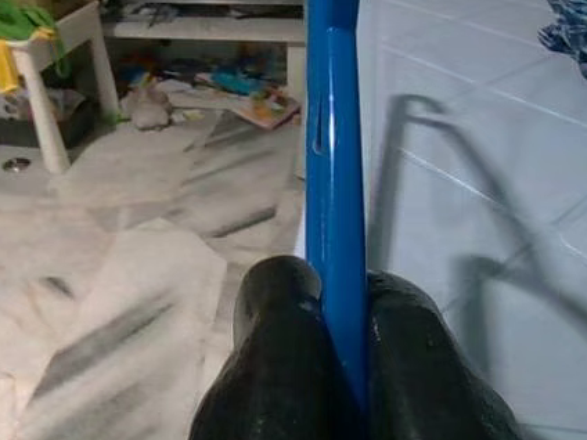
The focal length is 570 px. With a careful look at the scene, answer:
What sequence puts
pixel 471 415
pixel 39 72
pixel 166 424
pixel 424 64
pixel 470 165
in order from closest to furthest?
pixel 471 415 → pixel 470 165 → pixel 424 64 → pixel 166 424 → pixel 39 72

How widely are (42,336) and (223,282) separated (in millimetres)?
402

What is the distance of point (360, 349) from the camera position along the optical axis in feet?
0.242

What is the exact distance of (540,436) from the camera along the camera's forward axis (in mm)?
150

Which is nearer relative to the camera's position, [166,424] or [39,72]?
[166,424]

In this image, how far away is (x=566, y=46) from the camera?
1.401ft

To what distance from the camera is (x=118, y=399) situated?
3.364ft

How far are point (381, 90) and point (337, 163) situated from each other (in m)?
0.286

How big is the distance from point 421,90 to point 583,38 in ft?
0.378

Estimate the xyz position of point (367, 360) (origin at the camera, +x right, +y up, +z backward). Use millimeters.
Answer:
(10, -19, -73)

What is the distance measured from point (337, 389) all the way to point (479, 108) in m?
0.307

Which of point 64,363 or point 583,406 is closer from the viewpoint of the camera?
point 583,406

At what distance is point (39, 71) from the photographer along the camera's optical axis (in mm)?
1576

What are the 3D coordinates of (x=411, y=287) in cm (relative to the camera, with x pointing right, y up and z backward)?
(1.8, -1.0, -8.6)

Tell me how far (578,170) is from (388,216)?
0.110 m

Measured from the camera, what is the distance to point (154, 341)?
1146mm

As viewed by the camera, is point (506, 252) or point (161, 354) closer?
point (506, 252)

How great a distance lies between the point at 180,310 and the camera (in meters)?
1.219

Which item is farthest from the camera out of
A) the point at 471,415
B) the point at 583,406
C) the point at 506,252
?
the point at 506,252

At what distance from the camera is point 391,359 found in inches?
2.66

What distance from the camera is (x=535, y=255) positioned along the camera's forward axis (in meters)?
0.220

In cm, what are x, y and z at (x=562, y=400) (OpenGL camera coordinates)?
(7.9, -5.4, -16.0)

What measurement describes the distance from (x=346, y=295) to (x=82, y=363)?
1.142 m
